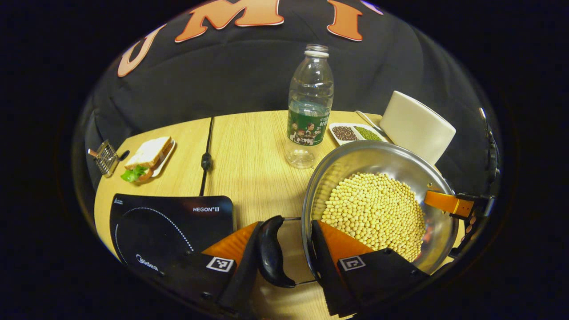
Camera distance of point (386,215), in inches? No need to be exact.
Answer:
Looks like 6 inches.
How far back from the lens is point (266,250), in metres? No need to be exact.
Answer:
Close to 0.09 metres.
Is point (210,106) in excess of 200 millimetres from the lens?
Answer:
yes
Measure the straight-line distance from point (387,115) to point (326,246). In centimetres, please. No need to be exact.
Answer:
I get 46 centimetres.
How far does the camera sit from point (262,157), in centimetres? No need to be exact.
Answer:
29 centimetres, roughly.
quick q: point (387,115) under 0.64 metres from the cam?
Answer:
yes
